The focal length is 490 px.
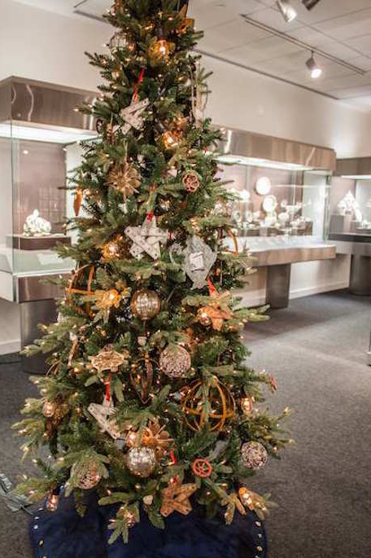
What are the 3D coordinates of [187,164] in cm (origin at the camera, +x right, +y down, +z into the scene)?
(1, -39, 167)

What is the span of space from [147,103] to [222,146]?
11.0ft

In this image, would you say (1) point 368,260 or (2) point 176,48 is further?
(1) point 368,260

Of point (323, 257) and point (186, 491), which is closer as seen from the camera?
point (186, 491)

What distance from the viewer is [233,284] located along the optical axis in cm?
188

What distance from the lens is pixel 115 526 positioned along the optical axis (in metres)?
1.57

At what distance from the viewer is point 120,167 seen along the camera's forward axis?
5.56 feet

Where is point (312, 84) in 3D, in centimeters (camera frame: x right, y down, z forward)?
(170, -262, 667)

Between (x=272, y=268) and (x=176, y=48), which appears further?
(x=272, y=268)

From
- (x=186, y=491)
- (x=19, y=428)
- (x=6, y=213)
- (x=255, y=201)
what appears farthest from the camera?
(x=255, y=201)

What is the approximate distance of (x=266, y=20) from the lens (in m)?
4.42

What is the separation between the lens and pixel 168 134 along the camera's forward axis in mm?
1693

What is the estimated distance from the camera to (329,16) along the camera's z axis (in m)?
4.35

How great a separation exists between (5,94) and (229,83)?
3.35 meters

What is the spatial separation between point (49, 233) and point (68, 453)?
2369 mm

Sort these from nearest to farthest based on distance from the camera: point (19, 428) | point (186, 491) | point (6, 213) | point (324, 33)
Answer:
1. point (186, 491)
2. point (19, 428)
3. point (6, 213)
4. point (324, 33)

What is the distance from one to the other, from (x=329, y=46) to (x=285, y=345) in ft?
10.2

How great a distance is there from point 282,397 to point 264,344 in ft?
4.31

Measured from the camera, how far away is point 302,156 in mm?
6107

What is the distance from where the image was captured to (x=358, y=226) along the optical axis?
7.45 meters

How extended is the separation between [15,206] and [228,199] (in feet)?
6.59

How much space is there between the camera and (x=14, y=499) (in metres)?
2.16

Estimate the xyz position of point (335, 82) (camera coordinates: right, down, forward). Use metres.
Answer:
(1.97, -2.59, 6.55)
